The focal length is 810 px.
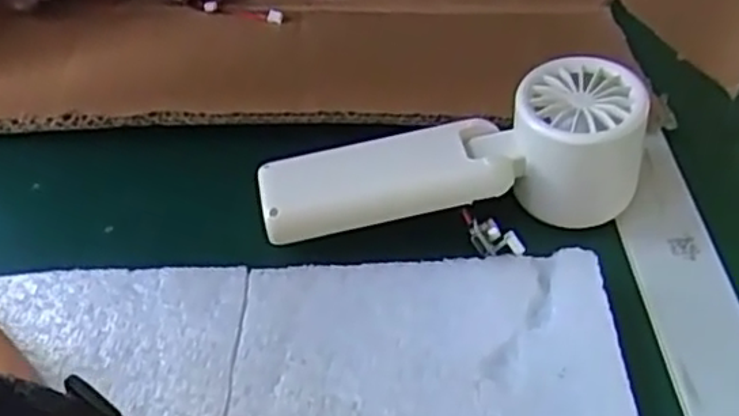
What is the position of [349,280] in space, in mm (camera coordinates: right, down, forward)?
(-8, 29, 324)

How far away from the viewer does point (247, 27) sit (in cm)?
44.9

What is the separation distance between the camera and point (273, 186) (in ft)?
1.13

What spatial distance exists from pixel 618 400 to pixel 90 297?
20.0 cm

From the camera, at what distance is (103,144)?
38.6 cm

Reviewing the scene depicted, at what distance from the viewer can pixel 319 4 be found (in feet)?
1.55

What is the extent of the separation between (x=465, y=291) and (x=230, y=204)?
4.43 inches

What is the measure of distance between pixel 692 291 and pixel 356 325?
0.15 meters

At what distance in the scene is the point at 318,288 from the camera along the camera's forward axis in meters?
0.32

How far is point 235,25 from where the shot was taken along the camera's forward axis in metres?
0.45

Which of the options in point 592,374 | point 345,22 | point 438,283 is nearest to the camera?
point 592,374

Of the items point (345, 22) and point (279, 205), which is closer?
point (279, 205)

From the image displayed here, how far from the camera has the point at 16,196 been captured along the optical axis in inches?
14.31

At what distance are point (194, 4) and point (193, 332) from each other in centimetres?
22.6

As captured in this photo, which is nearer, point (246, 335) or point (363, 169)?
point (246, 335)

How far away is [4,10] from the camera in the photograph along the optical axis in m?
0.45

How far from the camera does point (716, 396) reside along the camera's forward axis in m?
0.31

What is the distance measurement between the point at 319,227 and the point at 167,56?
141mm

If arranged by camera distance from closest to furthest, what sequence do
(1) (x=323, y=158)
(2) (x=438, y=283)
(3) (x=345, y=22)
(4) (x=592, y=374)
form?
(4) (x=592, y=374), (2) (x=438, y=283), (1) (x=323, y=158), (3) (x=345, y=22)

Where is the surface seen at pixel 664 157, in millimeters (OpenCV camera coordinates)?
(148, -25, 402)

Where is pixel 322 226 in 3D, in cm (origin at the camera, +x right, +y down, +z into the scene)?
(-1.9, 0.8, 33.9)

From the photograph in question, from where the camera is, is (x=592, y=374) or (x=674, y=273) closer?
(x=592, y=374)

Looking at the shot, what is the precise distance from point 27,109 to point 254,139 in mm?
103
